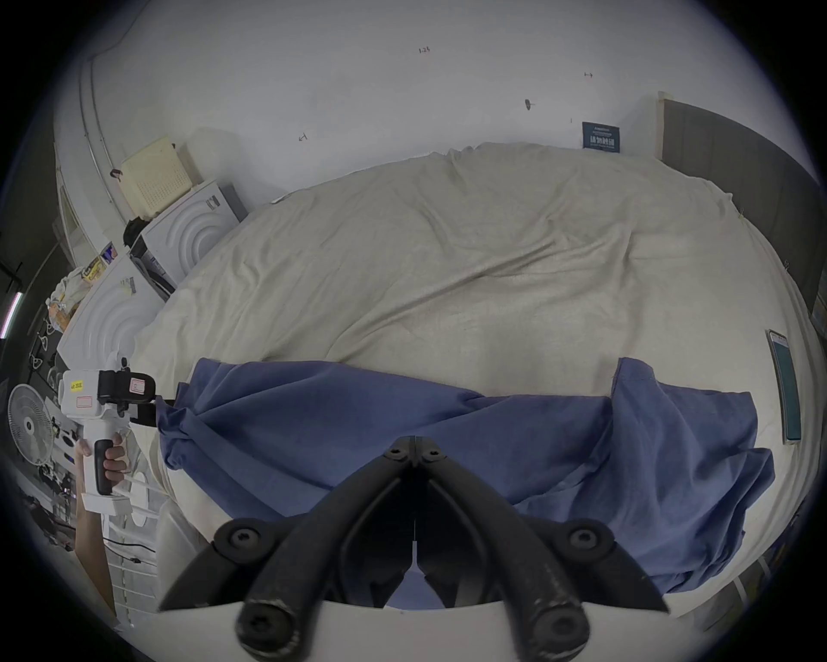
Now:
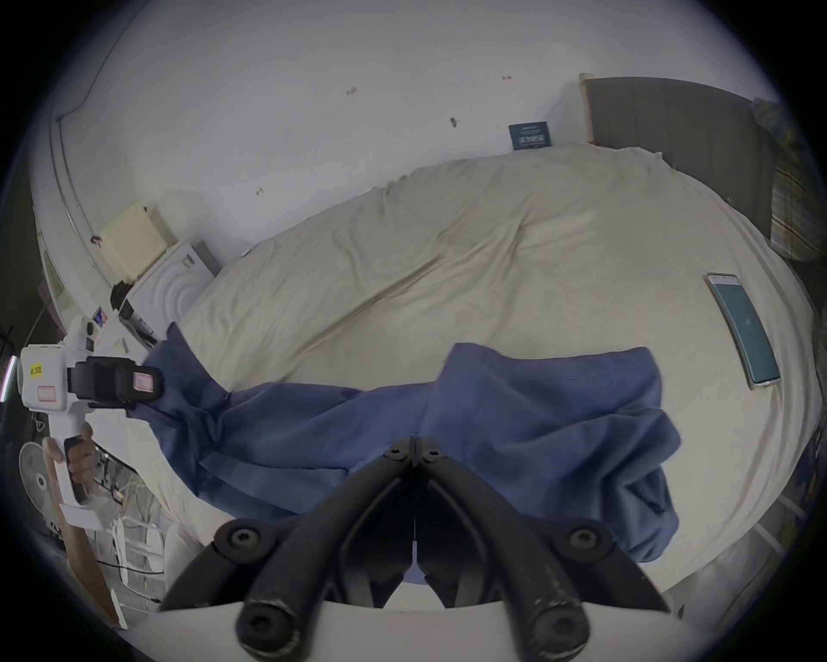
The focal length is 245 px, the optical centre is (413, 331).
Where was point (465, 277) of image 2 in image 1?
[585, 273]
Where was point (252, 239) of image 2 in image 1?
[285, 188]
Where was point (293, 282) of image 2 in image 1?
[349, 235]
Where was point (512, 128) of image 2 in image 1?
[585, 125]
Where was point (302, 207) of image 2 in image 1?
[347, 161]
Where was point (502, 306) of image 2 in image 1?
[628, 317]
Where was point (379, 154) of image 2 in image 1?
[443, 120]
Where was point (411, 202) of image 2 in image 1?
[490, 174]
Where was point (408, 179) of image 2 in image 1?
[476, 151]
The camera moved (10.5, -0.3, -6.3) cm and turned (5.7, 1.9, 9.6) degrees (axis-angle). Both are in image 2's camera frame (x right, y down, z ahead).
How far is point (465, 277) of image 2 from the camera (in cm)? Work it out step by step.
Same point in image 1: (585, 273)
Lens distortion: too large to triangulate
Estimated depth ≈ 29.6 cm
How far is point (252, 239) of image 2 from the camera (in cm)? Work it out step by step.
Same point in image 1: (285, 188)
Lens distortion: too large to triangulate
Estimated depth ≈ 117.0 cm
